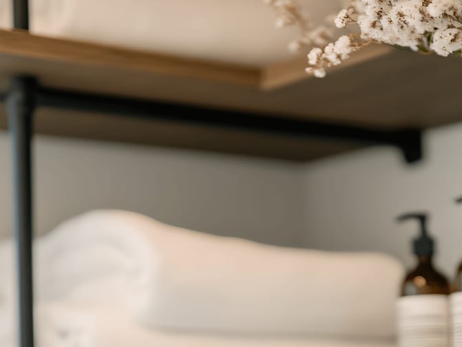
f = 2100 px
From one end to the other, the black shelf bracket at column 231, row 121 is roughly 1.2 feet.
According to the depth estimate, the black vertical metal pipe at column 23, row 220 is 6.3 feet from the camera.
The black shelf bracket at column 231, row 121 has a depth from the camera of 6.8 feet.
